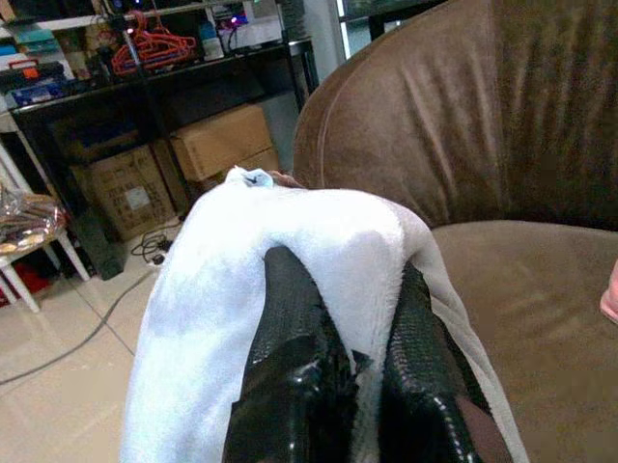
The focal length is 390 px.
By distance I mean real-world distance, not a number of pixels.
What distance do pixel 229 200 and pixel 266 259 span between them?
0.162 ft

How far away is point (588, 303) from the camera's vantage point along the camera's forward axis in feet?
1.286

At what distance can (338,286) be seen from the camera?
0.213ft

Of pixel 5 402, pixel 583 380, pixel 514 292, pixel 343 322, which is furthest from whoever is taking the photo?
pixel 5 402

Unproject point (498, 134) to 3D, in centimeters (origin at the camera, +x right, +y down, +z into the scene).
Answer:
(27.7, -14.0, 57.9)

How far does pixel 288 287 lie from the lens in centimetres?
6.9

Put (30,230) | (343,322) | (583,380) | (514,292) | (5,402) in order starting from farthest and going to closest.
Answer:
(30,230)
(5,402)
(514,292)
(583,380)
(343,322)

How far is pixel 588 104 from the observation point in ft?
1.669

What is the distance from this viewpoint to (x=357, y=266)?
0.065m

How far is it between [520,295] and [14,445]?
1.148 meters

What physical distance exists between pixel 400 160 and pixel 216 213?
0.508 m

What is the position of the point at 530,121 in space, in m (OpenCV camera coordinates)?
(0.311, -0.153, 0.554)

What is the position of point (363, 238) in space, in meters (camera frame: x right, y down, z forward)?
(0.009, 0.002, 0.067)

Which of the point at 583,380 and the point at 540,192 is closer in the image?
the point at 583,380

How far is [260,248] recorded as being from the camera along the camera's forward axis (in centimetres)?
9.6

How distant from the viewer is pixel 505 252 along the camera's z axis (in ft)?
1.657

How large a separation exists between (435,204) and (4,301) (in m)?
1.770

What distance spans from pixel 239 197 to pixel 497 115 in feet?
1.832

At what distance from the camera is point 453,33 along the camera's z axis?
591mm

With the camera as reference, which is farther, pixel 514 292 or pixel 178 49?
pixel 178 49

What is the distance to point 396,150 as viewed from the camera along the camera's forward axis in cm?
59.5

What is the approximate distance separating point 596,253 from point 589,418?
0.859ft

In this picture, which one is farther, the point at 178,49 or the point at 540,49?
the point at 178,49
